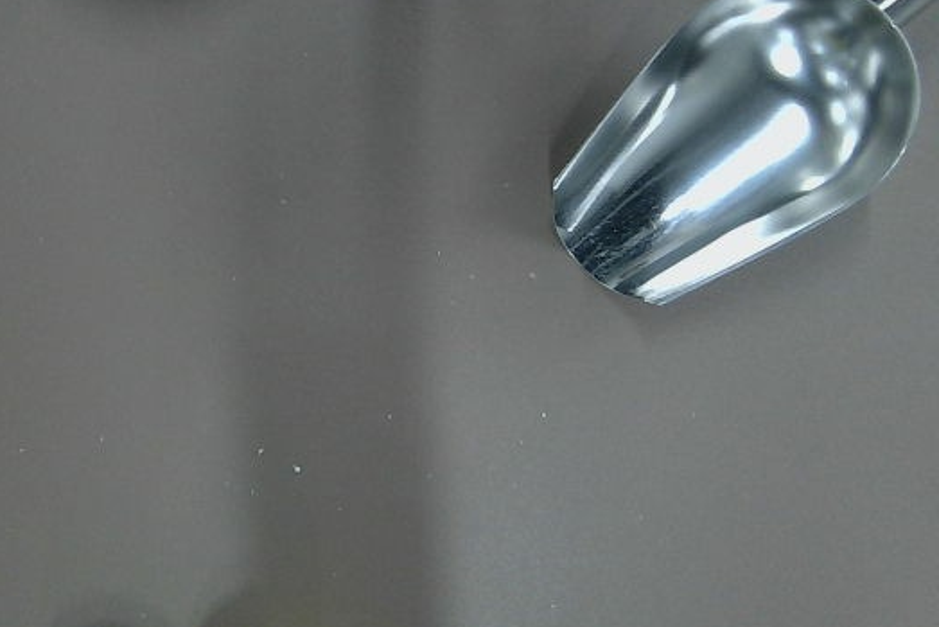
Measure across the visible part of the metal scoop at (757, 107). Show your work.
True size ~ 9.9 cm
Endpoints: (704, 8), (819, 222)
Apparent size = sqrt((819 - 704)**2 + (222 - 8)**2) = 243 px
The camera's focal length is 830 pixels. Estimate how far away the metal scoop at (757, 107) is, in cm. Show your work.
Depth = focal length * true size / apparent size = 830 * 9.9 / 243 = 33.8 cm
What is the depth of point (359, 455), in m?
0.390
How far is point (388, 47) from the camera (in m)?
0.387
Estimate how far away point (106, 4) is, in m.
0.408
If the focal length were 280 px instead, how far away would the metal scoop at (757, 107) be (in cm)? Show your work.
Depth = focal length * true size / apparent size = 280 * 9.9 / 243 = 11.4 cm
